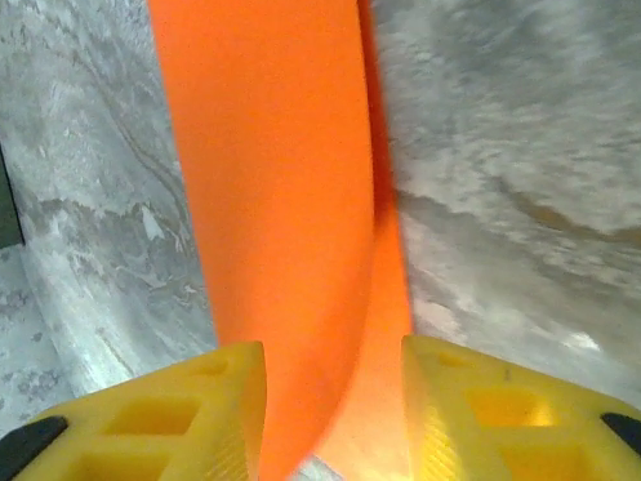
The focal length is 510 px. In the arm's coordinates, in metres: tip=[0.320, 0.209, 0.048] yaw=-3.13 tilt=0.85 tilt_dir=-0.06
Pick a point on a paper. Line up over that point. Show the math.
Paper: pixel (268, 120)
Spot straight below the gripper: (441, 291)
Gap right in the picture ≈ -0.056 m
Gap up in the picture ≈ 0.030 m
Picture right, in the arm's axes = (cos(yaw), sin(yaw)) = (cos(-3.13), sin(-3.13)) = (-1.000, -0.012)
Picture up, in the arm's axes = (-sin(yaw), cos(yaw)) = (0.012, -1.000)
Move = gap right × picture right + gap up × picture up = -0.056 × (-1.000, -0.012) + 0.030 × (0.012, -1.000) = (0.056, -0.029) m
Goal = tip + move = (0.320, 0.209) + (0.056, -0.029) = (0.376, 0.180) m
Distance to move = √(0.056² + (-0.029)²) = 0.063 m
Lined up already (within 0.02 m)? 0.063 ≥ 0.02, so no
